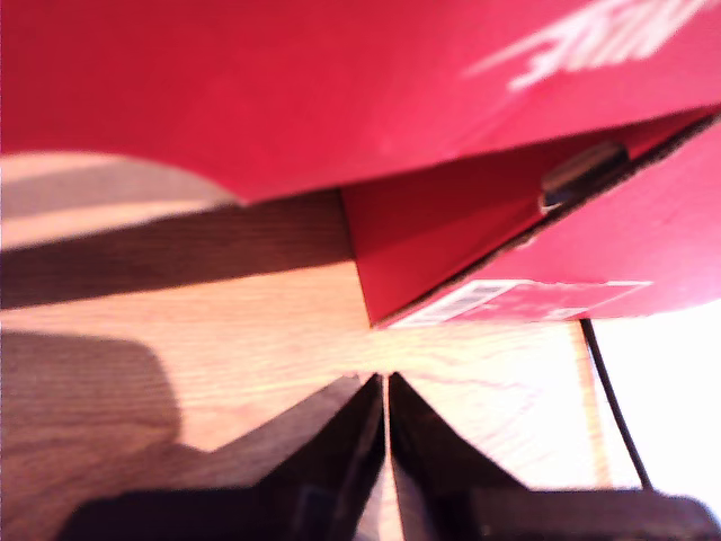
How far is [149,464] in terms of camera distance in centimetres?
11.4

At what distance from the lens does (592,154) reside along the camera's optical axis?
3.46 inches

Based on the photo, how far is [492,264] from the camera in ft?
0.370

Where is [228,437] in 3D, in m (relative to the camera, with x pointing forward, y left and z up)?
(0.126, 0.036, -0.039)

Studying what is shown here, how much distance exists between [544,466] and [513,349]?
0.043 meters

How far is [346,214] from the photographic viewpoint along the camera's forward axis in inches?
7.01

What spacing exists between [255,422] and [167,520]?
78mm

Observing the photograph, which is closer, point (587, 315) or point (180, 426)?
point (180, 426)

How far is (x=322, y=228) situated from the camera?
0.172 metres

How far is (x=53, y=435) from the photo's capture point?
10.7 centimetres

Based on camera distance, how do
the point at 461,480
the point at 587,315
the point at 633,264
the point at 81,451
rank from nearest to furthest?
the point at 461,480 → the point at 81,451 → the point at 633,264 → the point at 587,315

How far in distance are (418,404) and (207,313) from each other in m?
0.063

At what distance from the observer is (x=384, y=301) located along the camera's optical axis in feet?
0.493

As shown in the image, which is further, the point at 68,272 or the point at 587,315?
the point at 587,315

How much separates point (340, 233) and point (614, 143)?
103 mm

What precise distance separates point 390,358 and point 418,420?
0.205ft

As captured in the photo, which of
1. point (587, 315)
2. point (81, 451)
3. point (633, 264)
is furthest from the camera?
point (587, 315)

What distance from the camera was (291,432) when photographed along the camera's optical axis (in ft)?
0.445

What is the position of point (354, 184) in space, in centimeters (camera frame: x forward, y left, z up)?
(17.0, 0.6, 3.2)

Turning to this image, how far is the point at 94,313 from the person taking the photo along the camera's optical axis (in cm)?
12.2

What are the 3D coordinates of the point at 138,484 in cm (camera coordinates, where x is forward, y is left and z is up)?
(11.2, 5.1, -4.4)

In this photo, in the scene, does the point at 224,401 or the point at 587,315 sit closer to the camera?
the point at 224,401

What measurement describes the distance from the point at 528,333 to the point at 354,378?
0.088 metres
